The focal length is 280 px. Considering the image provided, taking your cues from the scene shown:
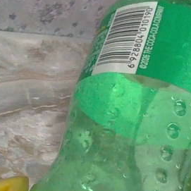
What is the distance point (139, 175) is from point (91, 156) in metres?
0.014

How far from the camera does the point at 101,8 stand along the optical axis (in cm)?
48.8

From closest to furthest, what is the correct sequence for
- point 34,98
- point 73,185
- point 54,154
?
1. point 73,185
2. point 54,154
3. point 34,98

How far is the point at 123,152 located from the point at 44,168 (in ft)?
0.948

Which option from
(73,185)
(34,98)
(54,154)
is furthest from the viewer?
(34,98)

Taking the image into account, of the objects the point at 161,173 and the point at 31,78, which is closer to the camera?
the point at 161,173

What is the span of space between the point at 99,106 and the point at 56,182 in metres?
0.024

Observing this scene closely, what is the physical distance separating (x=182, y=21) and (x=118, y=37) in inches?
0.85

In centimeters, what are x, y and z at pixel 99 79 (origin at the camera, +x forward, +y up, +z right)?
(8.6, 0.5, 0.1)

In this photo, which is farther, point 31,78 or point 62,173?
point 31,78

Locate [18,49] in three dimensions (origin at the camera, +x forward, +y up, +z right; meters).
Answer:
(0.422, 0.070, -0.116)

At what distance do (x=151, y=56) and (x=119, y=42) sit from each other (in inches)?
0.50

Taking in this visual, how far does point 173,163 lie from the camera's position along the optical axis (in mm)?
75

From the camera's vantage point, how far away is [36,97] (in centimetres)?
39.4

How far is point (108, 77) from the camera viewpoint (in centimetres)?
8.5

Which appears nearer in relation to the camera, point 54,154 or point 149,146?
point 149,146

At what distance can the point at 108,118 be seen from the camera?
7.9 centimetres

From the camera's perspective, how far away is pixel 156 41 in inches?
3.38

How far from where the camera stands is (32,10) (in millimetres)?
433

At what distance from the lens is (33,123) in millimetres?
371

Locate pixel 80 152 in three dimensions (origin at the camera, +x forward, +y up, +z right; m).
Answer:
(0.079, -0.016, -0.004)

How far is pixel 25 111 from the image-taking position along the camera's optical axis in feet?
1.224
